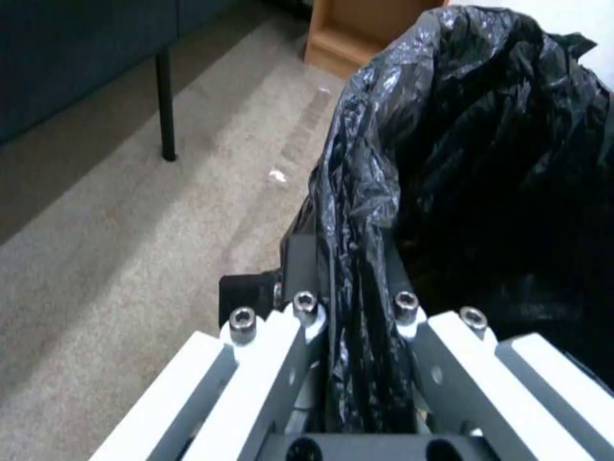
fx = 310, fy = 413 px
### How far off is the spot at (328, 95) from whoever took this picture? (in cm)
about 98.3 cm

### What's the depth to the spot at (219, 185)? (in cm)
about 63.1 cm

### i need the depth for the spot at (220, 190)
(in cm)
about 62.3 cm

